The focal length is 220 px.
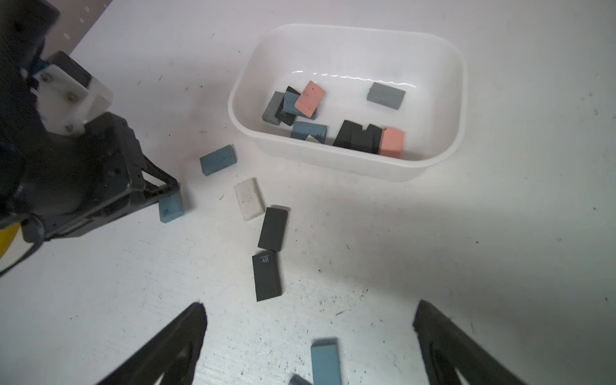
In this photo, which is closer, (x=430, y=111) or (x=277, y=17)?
(x=430, y=111)

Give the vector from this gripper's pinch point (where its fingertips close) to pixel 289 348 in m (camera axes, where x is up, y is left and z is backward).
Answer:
(-0.095, 0.020, -0.119)

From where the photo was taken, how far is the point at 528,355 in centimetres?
19.0

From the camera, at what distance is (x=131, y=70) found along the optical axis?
0.390 meters

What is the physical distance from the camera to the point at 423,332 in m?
0.089

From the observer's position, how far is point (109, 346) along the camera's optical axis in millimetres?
236

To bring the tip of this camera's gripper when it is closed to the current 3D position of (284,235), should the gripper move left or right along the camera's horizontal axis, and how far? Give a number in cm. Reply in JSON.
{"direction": "left", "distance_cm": 2.9}

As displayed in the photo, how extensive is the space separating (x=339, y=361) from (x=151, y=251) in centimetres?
24.6

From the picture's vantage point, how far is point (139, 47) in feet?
1.344

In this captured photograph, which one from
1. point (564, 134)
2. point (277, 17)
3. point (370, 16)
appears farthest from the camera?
point (277, 17)

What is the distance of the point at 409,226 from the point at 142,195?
0.261 metres

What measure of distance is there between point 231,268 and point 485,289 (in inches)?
10.39

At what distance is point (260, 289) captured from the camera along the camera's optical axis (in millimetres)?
226

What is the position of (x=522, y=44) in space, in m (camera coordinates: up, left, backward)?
(0.192, -0.302, -0.304)

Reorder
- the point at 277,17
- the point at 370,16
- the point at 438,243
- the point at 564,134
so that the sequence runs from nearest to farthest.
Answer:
the point at 438,243, the point at 564,134, the point at 370,16, the point at 277,17

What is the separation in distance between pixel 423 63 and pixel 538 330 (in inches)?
11.16

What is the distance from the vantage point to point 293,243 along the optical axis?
24.8cm

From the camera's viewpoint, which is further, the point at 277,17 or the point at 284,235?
the point at 277,17

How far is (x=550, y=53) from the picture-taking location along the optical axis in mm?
293

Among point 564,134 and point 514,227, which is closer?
point 514,227

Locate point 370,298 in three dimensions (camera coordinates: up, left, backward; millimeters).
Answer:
(-103, -63, -220)

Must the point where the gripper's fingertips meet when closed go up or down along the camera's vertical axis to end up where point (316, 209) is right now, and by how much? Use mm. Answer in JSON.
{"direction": "up", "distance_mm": 29}

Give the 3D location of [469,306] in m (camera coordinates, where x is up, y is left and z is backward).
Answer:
(-0.104, -0.154, -0.207)

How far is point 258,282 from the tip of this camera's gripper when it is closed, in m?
0.149

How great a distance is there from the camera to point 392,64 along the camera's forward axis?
0.937 feet

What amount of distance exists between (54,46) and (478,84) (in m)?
0.754

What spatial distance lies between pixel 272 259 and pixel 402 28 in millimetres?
381
